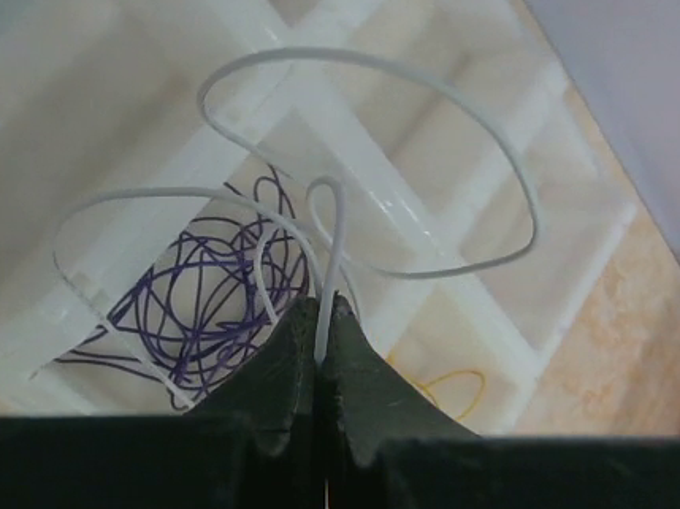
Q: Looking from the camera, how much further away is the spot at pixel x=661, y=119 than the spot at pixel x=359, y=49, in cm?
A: 12.9 centimeters
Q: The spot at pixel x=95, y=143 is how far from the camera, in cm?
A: 29.2 centimeters
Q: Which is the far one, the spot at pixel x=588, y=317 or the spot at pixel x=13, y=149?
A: The spot at pixel x=588, y=317
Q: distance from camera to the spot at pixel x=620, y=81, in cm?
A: 49.3 centimeters
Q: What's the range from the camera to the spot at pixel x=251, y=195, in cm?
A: 33.5 centimeters
